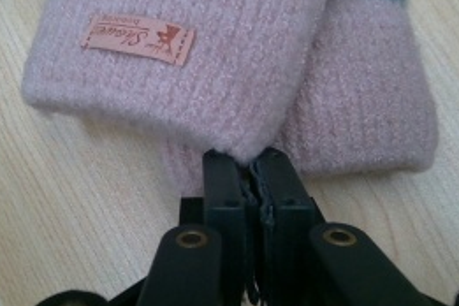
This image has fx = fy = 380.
### Please, the length of the small orange label? (in centimeters)
Around 2.7 centimeters.

### Judging by the image, how wide do you think the small orange label is? (in centimeters)
Around 1.0 centimeters.

### Compute the depth of the small orange label in camera coordinates. (in centimeters)
Around 10.8 centimeters.

